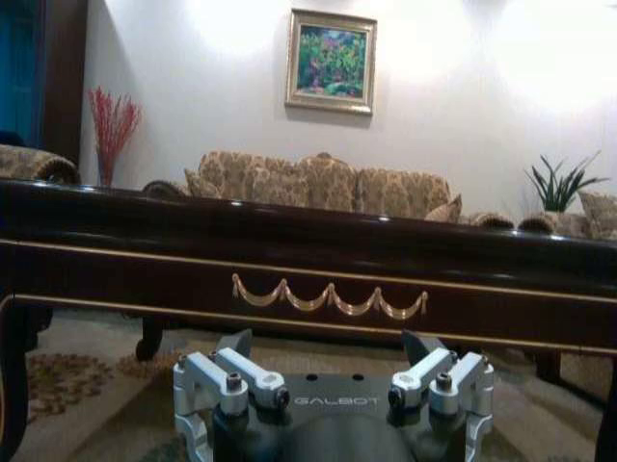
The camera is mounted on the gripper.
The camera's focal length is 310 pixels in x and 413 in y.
**Question:** does the spot at pixel 186,106 sit closer to the lens than the spot at pixel 528,295 does
Options: No | Yes
**Answer:** No

**Question:** Using depth, how far is the spot at pixel 277,63 from the spot at pixel 40,56?
Options: 1.26 m | 1.82 m
**Answer:** 1.82 m

**Question:** How much distance separates the camera from the spot at pixel 505,410?
Options: 1.20 m | 0.57 m | 2.55 m
**Answer:** 1.20 m

**Question:** Which object has the greater depth, the spot at pixel 40,56 or the spot at pixel 569,102?
Options: the spot at pixel 40,56 | the spot at pixel 569,102
**Answer:** the spot at pixel 569,102

**Question:** Compute the depth of the spot at pixel 277,63 in camera coordinates.
Options: 4.18 m | 2.81 m
**Answer:** 2.81 m

**Question:** I need to know if the spot at pixel 19,201 is closer than 0.4 m to the camera.
Options: Yes | No
**Answer:** No

**Question:** In three-dimensional space, how far apart are the spot at pixel 505,410 and the spot at pixel 186,106?
Options: 2.80 m | 1.32 m
**Answer:** 2.80 m

**Question:** If you measured straight from the spot at pixel 569,102 to the spot at pixel 528,295 with a ruler, what would you get?
Options: 0.63 m | 3.02 m | 1.38 m
**Answer:** 3.02 m

